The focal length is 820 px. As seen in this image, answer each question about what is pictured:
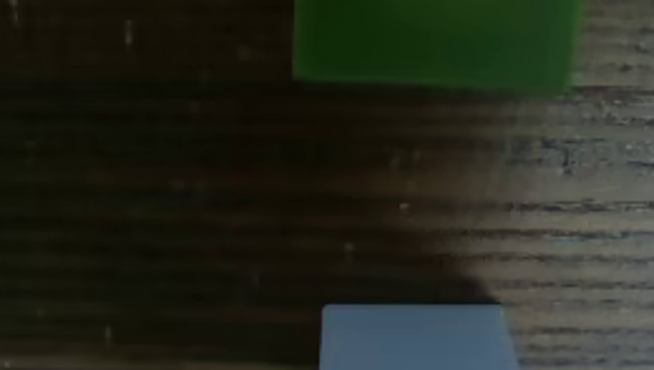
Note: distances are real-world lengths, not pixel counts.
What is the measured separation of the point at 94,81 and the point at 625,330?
8.1 cm

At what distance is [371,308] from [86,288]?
3.9 centimetres

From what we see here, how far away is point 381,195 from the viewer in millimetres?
109

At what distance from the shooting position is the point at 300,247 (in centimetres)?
11.2

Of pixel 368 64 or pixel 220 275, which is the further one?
pixel 220 275

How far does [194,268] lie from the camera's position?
0.374 ft

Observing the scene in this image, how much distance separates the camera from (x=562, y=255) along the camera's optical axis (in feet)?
0.366

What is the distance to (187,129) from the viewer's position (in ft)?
0.349

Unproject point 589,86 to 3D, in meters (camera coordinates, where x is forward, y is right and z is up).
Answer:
(0.102, 0.033, 0.012)

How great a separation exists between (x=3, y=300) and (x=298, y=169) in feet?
0.150

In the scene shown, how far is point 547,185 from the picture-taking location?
0.108 metres

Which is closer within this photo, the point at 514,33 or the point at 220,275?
the point at 514,33

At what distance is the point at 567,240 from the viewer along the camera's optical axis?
0.111 m

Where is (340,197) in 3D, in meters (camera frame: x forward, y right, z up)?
(0.109, 0.002, -0.002)

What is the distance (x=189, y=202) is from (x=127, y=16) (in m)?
0.024

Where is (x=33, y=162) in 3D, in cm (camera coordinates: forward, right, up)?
(10.9, -3.7, 0.3)

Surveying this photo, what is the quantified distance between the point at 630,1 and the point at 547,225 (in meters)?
0.031

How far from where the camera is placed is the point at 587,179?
10.7 cm

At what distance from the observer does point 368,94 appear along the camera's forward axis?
10.4 centimetres

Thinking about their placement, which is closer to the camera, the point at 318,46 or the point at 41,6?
the point at 318,46

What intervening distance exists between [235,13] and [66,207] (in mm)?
34
